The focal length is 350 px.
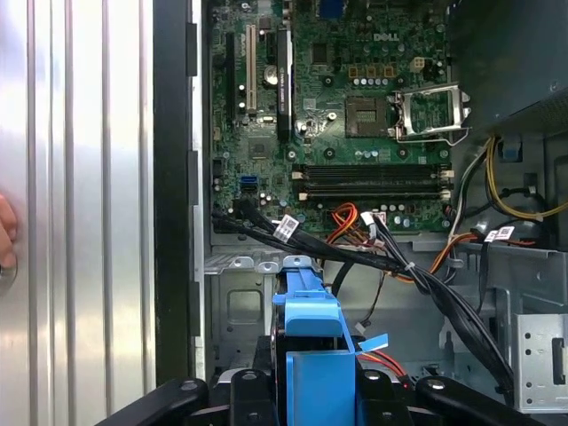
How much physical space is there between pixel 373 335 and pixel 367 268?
0.072 meters

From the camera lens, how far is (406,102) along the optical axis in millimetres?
356

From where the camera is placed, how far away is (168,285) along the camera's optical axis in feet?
0.653

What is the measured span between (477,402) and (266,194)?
0.913 feet

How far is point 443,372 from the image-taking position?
369 millimetres

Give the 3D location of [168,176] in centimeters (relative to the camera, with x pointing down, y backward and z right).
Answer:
(-2.3, -20.0, -6.5)

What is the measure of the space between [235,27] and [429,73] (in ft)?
0.678

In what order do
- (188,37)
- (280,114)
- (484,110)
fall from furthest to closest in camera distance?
1. (484,110)
2. (280,114)
3. (188,37)

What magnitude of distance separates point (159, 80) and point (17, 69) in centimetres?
28.7

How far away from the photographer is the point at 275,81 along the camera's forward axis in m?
0.352

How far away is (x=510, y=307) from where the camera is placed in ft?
0.888

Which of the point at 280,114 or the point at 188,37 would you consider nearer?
the point at 188,37

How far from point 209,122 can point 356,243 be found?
19.0 cm

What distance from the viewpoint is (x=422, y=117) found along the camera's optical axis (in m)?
0.363

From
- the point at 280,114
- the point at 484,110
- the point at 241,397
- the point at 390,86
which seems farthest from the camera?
the point at 390,86

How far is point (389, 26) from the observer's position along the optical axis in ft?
1.194

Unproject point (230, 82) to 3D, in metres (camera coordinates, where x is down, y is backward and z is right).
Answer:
(-0.135, -0.355, -0.052)

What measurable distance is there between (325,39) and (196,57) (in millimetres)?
204

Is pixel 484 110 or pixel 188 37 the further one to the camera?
pixel 484 110

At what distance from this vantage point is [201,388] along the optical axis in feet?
0.343

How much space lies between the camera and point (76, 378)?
370 millimetres

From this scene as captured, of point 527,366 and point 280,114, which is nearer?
point 527,366

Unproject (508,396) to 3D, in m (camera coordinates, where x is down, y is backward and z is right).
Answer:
(0.123, -0.239, 0.155)
